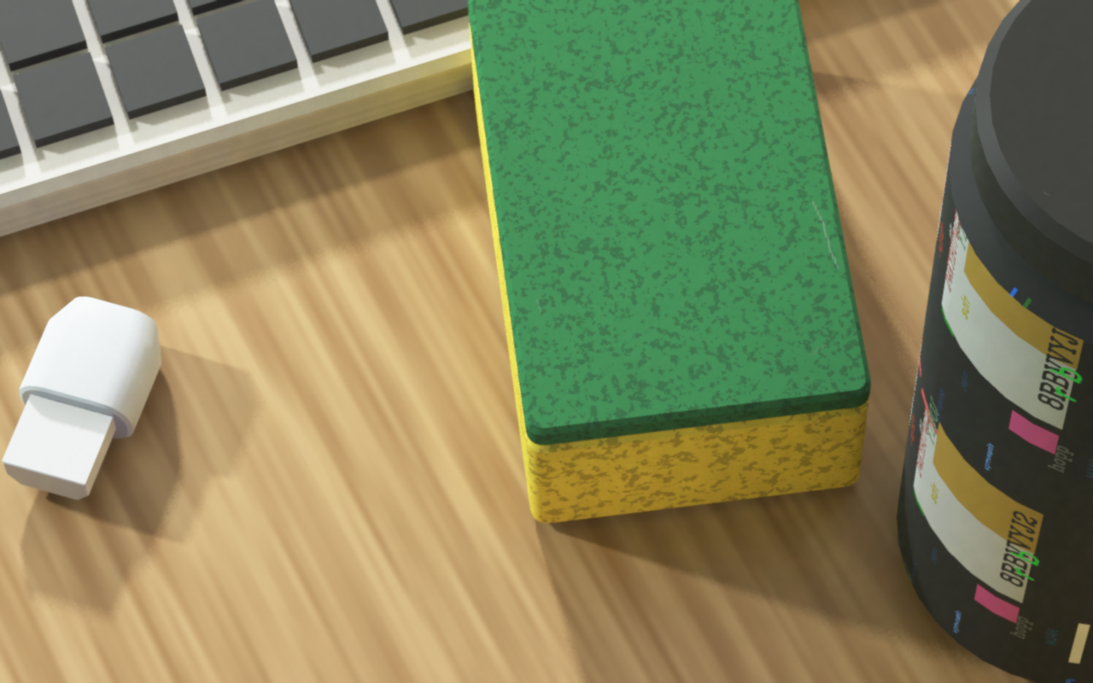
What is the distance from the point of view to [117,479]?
68.7 centimetres

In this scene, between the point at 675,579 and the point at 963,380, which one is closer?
the point at 963,380

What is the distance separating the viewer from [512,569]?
676 millimetres

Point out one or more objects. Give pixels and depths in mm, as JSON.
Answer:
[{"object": "plug", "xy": [82, 394], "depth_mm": 680}]

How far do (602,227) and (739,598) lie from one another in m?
0.074

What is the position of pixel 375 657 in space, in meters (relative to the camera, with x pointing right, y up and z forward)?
(-0.032, -0.059, 0.669)

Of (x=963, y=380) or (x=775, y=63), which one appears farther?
(x=775, y=63)

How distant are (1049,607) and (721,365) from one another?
0.074 meters

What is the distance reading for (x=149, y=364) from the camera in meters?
0.687

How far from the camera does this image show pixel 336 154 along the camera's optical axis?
72.1 cm

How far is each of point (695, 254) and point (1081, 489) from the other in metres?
0.104

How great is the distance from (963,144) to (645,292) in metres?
0.111

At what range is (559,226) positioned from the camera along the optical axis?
2.184ft

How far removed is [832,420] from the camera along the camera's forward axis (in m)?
0.656

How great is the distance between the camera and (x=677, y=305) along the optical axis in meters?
0.657

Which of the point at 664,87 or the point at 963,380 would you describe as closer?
the point at 963,380

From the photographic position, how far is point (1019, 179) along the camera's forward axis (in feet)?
1.757

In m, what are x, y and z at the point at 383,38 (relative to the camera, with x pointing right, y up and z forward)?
(-0.032, 0.060, 0.716)
